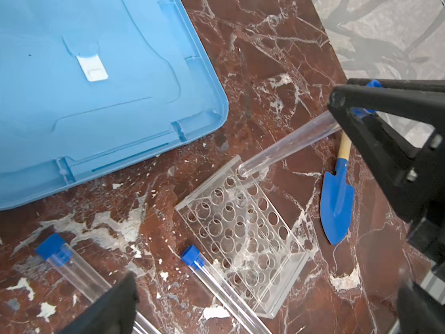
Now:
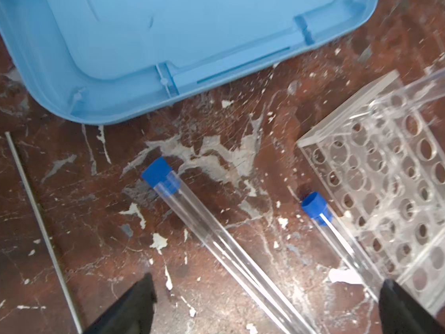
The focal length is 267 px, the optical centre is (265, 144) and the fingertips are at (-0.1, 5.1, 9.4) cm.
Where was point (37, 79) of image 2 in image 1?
out of view
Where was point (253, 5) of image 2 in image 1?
[140, 115]
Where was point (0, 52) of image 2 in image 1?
out of view
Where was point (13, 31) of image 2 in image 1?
out of view
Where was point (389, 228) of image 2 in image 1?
[247, 267]
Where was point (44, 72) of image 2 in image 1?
out of view
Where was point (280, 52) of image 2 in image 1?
[161, 146]
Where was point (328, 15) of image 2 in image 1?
[196, 121]
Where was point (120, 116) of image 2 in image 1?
[18, 202]
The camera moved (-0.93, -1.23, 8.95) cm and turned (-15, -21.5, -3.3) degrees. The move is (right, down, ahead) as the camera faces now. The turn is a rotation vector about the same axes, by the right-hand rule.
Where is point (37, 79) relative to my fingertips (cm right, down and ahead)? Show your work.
Same point in image 1: out of view, so can't triangulate
Depth ≈ 14.9 cm
Right of the camera ≈ -12.7 cm
Down from the camera ≈ -3.4 cm
Offset = (right, down, depth) - fingertips = (-12.7, -3.4, 14.9) - (-0.1, 5.1, 9.4) = (-12.6, -8.5, 5.5) cm
Is that point where the fingertips would close? no
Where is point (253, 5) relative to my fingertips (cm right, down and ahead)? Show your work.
Same point in image 1: (140, 115)
Lens distortion: small, but non-square pixels can throw off triangulation
Depth ≈ 19.3 cm
Right of the camera ≈ -0.9 cm
Down from the camera ≈ -9.3 cm
Offset = (right, down, depth) - fingertips = (-0.9, -9.3, 19.3) - (-0.1, 5.1, 9.4) = (-0.8, -14.4, 9.9) cm
Is that point where the fingertips would close? no
